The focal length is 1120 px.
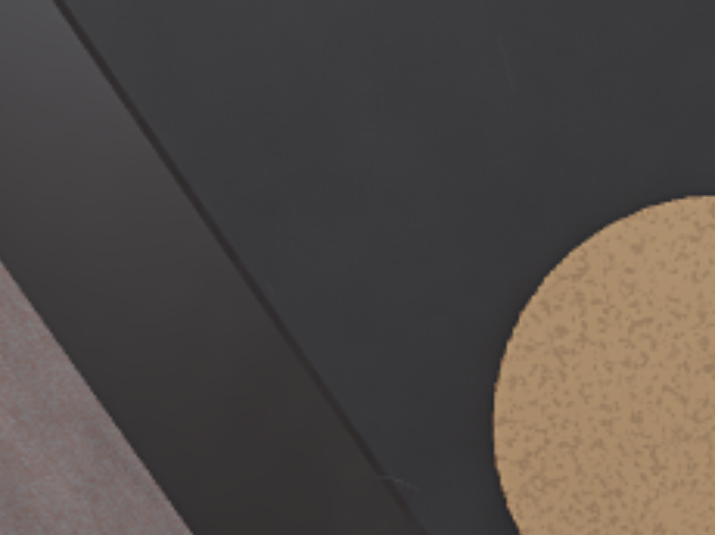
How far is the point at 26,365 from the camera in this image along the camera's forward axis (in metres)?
1.03

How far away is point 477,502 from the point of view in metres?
0.24

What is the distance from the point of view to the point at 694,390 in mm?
235

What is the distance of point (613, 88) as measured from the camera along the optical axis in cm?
24.4
